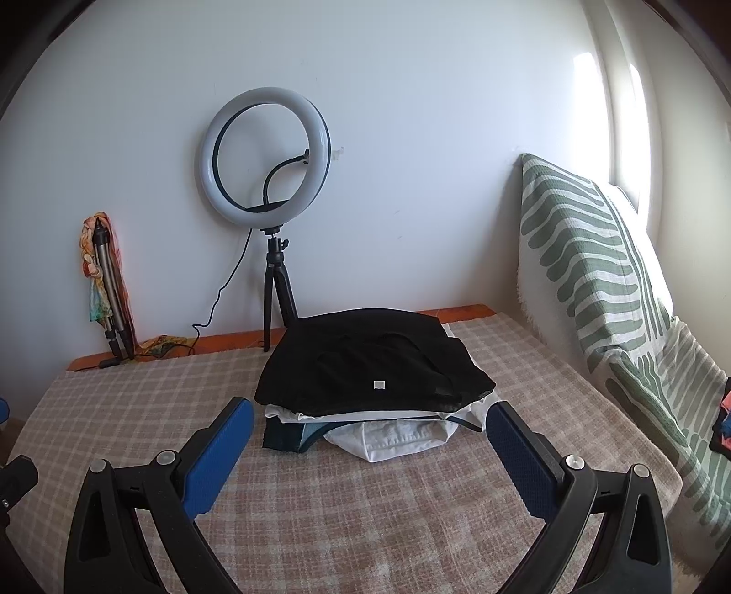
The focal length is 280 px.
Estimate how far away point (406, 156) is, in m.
0.50
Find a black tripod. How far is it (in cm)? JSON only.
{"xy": [275, 277], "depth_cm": 48.6}
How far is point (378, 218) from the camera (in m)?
0.55
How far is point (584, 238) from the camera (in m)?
0.46
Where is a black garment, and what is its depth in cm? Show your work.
Pixel: (328, 363)
Edges: (265, 365), (470, 358)
Size in pixels = √((470 - 265)² + (365 - 358)²) = 205 px
Real size ≈ 27.7 cm
Distance from the camera = focal length × real size / size in pixels = 280 × 27.7 / 205 = 37.8 cm
